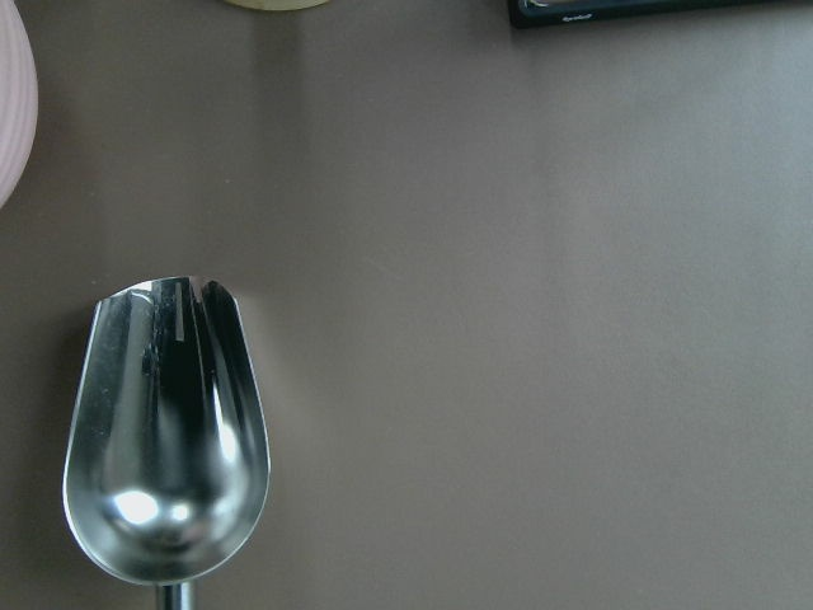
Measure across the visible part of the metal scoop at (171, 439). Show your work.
Real span ≈ 15.0 cm
Endpoints: (150, 584), (195, 279)
Apparent span = √((195 − 150)² + (584 − 279)²) = 308 px
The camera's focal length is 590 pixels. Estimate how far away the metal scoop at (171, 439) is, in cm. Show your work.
Distance = focal length × real span / apparent span = 590 × 15.0 / 308 = 28.7 cm
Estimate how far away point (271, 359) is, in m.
0.325
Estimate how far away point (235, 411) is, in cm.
30.0
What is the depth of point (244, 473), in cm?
29.8
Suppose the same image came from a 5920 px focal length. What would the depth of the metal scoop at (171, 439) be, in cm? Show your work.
Distance = focal length × real span / apparent span = 5920 × 15.0 / 308 = 288.3 cm
